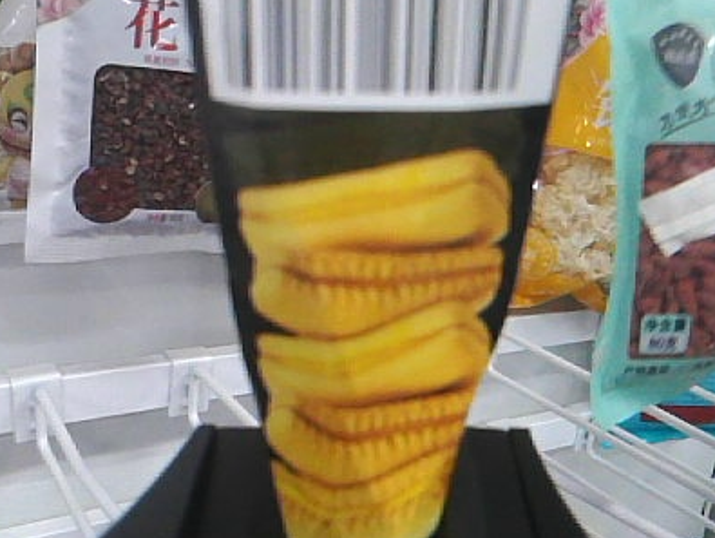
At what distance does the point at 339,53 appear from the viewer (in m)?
0.071

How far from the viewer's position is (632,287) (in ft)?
1.019

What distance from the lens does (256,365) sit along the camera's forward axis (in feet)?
0.277

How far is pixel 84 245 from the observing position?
1.355 feet

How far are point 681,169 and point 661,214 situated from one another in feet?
0.053

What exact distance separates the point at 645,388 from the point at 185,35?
0.765 ft

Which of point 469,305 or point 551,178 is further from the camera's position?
point 551,178

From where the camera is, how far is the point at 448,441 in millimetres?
91

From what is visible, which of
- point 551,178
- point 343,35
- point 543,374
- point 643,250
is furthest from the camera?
point 543,374

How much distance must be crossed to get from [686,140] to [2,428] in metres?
0.374

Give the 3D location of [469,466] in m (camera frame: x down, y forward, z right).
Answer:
(0.022, 0.101, 0.013)

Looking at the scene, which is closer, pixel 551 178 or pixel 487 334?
pixel 487 334

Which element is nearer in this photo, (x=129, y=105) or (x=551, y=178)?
(x=129, y=105)

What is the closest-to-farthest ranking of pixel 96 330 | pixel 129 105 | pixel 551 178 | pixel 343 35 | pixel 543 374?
pixel 343 35 → pixel 129 105 → pixel 96 330 → pixel 551 178 → pixel 543 374

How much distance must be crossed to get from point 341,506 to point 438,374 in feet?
0.055

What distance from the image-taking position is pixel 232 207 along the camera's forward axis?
0.257 ft

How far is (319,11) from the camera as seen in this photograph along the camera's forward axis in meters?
0.070

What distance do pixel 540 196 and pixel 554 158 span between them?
50mm

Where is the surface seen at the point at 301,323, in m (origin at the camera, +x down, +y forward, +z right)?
(0.005, 0.079, -0.005)

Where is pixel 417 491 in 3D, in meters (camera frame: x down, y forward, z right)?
(0.023, 0.090, 0.006)

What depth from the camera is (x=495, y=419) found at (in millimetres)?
732

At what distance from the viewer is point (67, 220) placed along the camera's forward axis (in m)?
0.402
